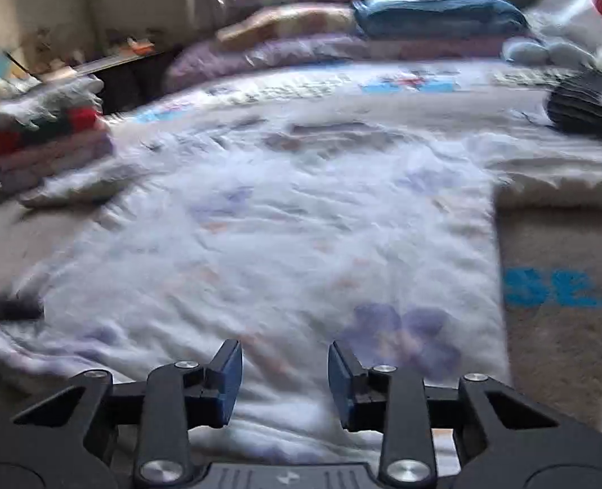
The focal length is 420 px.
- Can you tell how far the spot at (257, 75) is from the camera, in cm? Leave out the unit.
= 110.7
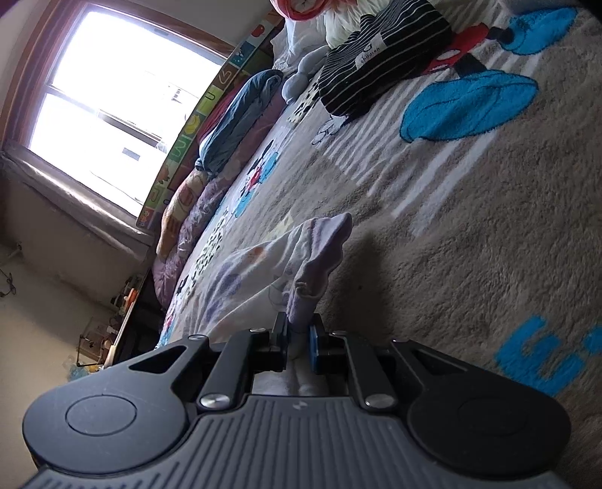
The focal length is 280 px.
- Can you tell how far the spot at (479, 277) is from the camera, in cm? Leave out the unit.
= 9.8
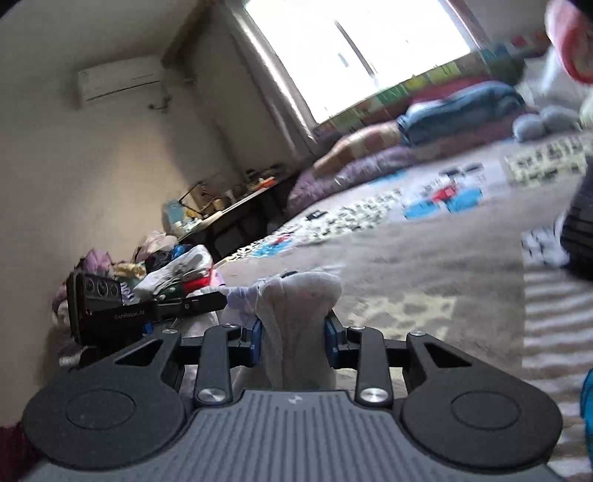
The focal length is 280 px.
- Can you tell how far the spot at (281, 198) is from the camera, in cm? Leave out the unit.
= 216.1
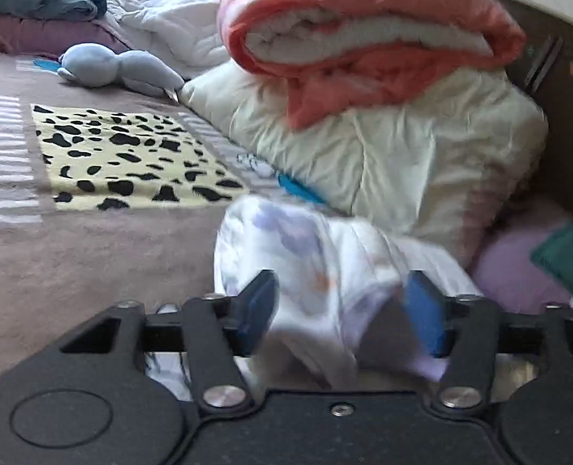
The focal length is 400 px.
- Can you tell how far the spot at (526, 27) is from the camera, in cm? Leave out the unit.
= 74.3
